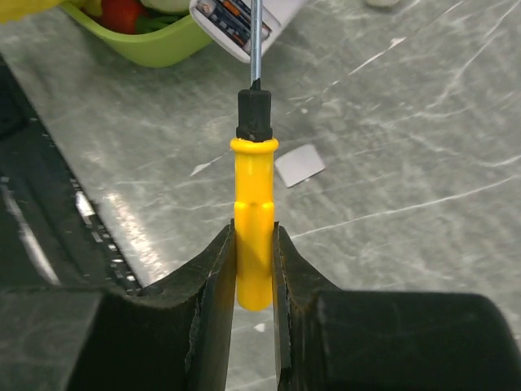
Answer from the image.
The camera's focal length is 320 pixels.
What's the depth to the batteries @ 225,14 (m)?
Around 0.196 meters.

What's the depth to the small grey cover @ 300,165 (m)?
Around 0.356 meters.

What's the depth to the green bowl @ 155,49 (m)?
Around 0.324 meters.

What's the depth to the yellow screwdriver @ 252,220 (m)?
Around 0.128 meters.

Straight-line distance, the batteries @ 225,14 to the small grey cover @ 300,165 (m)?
Around 0.189 meters.

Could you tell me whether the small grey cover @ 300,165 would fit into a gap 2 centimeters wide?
No.

